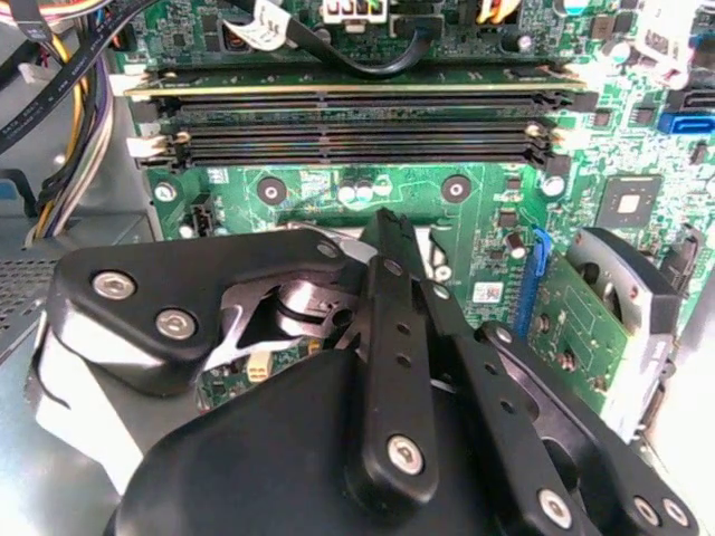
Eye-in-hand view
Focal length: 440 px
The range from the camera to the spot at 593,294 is 148 millimeters.
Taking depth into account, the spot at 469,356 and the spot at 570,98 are 103 millimeters apart.
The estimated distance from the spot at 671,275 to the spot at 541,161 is 85 millimeters.
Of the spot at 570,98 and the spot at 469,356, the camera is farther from the spot at 570,98.
